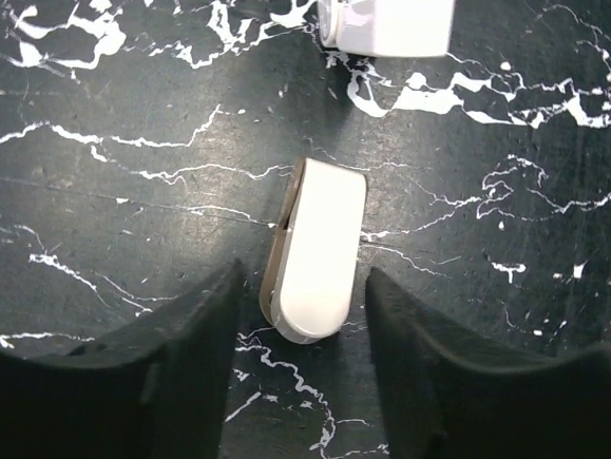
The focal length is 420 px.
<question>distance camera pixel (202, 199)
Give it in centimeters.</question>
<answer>~16.6 cm.</answer>
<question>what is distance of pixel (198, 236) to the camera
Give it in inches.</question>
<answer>~6.5 in.</answer>
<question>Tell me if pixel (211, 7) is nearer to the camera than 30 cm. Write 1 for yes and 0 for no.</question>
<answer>1</answer>
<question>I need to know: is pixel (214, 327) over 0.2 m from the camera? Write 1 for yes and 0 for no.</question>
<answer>0</answer>
